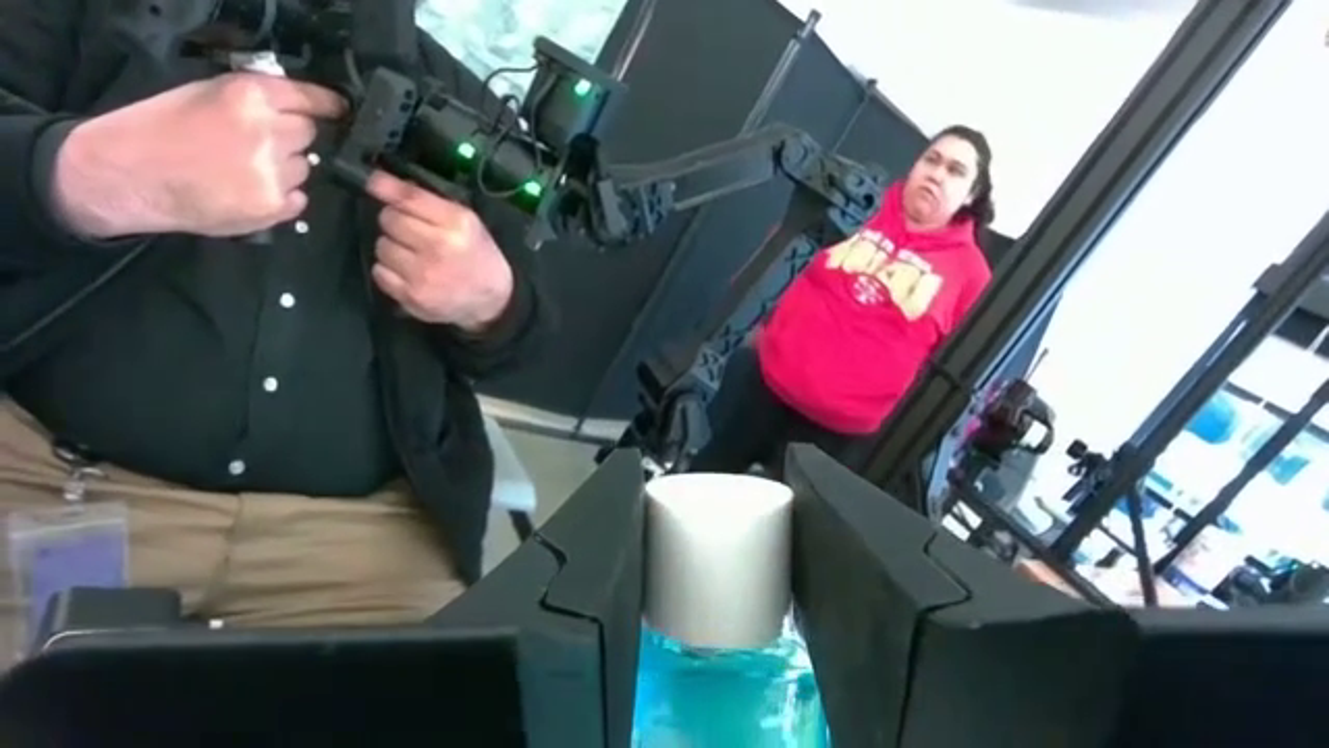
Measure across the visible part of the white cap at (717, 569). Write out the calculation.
Real size ≈ 2.4 cm
Edge pixels: (716, 647), (719, 475)
Size in pixels = √((719 - 716)² + (647 - 475)²) = 172 px
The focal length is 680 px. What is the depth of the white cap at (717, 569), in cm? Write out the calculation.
Distance = focal length · real size / size in pixels = 680 · 2.4 / 172 = 9.5 cm
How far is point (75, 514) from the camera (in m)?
0.528
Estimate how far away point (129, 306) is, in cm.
53.9
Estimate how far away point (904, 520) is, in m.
0.078
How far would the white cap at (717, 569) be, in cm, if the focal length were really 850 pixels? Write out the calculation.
Distance = focal length · real size / size in pixels = 850 · 2.4 / 172 = 11.9 cm
